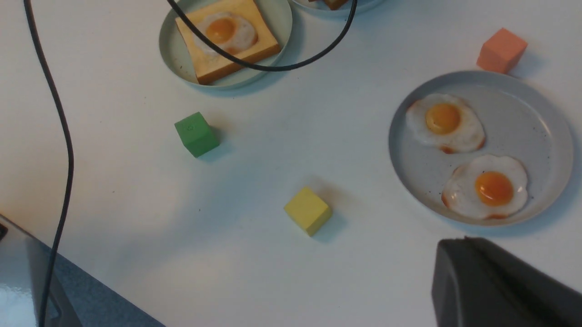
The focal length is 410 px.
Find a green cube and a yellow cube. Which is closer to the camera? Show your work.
Green cube: pixel (198, 139), depth: about 48.7 cm
Yellow cube: pixel (308, 210), depth: about 42.7 cm
Depths: 42.7 < 48.7
Answer: yellow cube
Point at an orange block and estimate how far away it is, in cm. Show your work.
Pixel: (504, 48)
Endpoints: (485, 43), (517, 63)
Size in pixels = sqrt((517 - 485)^2 + (63 - 43)^2) = 38 px
True size: about 4.5 cm
Distance = focal length * true size / size in pixels = 410 * 4.5 / 38 = 48.6 cm
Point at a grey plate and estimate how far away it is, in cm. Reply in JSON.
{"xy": [522, 119], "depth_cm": 46.1}
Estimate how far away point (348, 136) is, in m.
0.49
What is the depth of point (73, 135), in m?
0.56
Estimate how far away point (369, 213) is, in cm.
45.2
